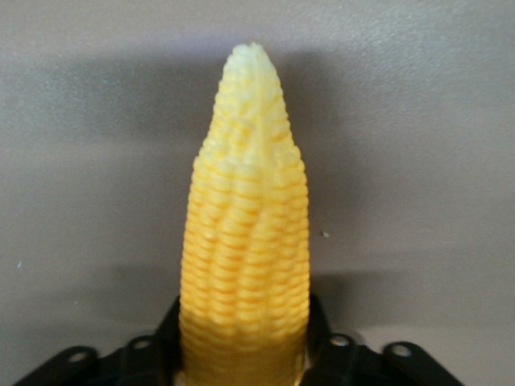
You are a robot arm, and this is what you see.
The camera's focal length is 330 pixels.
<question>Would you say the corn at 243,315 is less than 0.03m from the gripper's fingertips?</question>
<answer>no</answer>
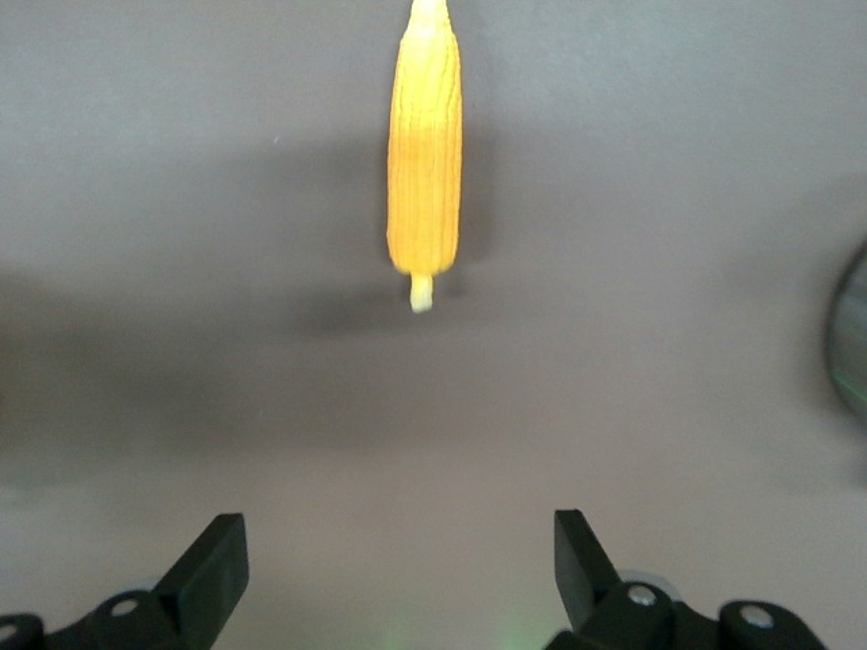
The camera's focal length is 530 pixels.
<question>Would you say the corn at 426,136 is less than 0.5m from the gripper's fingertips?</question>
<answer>yes</answer>
